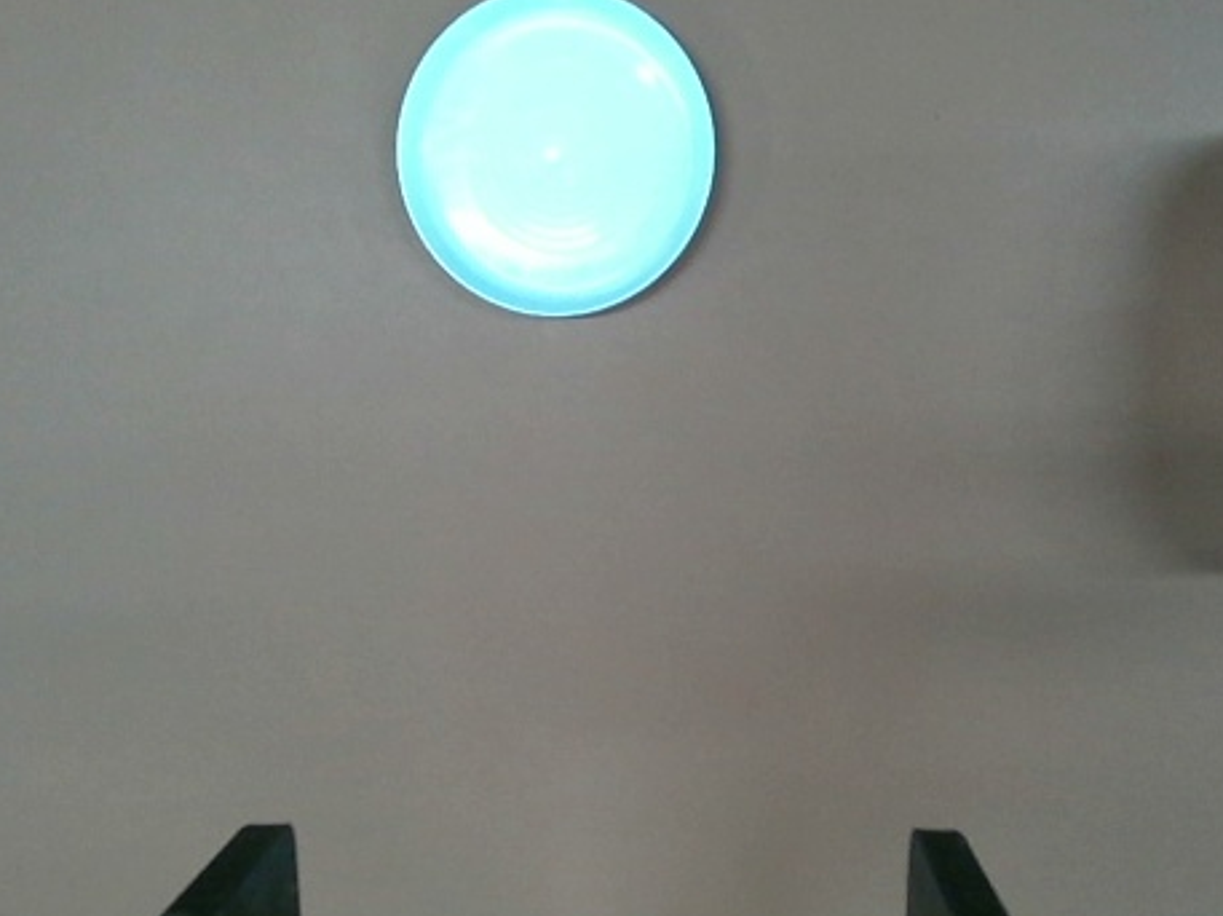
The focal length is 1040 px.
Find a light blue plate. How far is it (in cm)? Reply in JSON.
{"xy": [555, 129], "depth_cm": 60.6}
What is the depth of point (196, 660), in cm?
68.1
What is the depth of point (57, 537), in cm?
67.3
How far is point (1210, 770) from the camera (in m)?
0.653
